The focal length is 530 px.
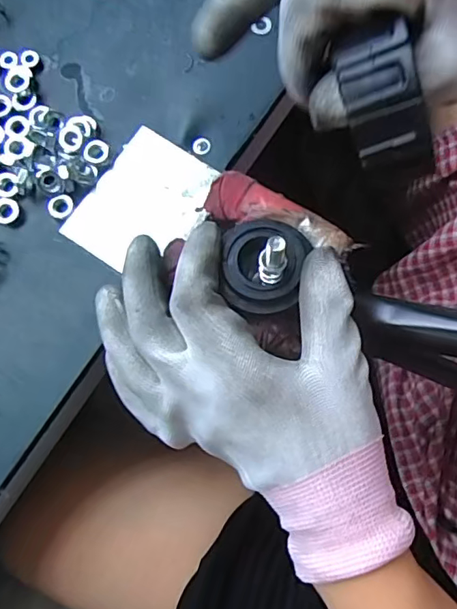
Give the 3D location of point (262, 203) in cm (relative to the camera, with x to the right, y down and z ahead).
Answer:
(1.6, -4.8, 25.3)

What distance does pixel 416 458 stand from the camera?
0.362 metres

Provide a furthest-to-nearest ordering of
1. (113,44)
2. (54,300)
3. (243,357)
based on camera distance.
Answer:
(113,44)
(54,300)
(243,357)

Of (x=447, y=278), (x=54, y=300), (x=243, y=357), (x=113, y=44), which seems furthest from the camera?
(x=447, y=278)

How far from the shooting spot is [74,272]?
0.922ft

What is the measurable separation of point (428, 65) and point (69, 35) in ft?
0.699

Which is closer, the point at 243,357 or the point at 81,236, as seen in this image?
the point at 243,357

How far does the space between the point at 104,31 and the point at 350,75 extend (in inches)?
7.22

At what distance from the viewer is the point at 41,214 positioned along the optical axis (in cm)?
28.9

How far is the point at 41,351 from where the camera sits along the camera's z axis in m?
0.276

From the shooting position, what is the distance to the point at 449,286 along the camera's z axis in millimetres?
428

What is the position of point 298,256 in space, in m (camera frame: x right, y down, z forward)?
(0.031, -0.021, 0.235)

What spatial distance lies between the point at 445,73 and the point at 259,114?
0.402 ft

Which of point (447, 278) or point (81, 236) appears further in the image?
point (447, 278)

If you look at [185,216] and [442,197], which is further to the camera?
[442,197]

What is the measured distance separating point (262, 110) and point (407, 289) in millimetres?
221

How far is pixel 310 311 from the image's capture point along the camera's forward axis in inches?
8.75

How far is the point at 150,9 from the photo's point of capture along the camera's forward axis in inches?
12.45

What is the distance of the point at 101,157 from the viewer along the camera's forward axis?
0.289 meters

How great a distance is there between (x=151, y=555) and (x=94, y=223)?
7.49 inches

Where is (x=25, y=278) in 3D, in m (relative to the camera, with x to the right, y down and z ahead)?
(-0.105, -0.013, 0.283)

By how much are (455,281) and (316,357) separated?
0.258 metres

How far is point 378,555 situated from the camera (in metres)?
0.205
